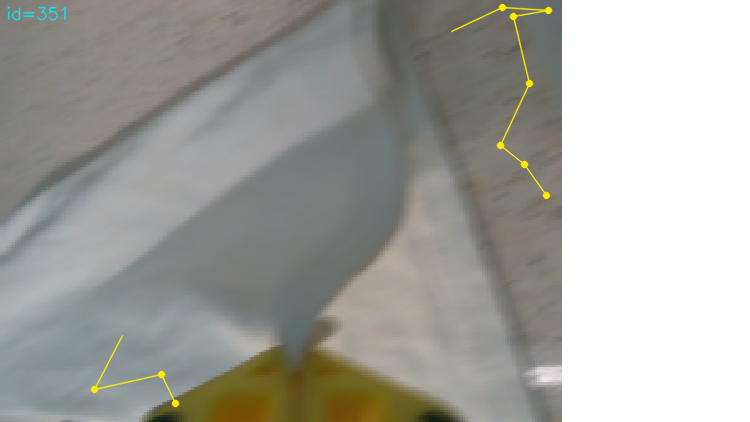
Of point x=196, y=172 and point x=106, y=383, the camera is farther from point x=106, y=383.
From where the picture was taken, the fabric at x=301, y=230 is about 17.1 centimeters away.
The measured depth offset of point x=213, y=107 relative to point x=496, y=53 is 5.7 centimeters.
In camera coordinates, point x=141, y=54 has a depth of 21.8 centimeters.
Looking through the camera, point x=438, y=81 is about 13.6 centimeters away.
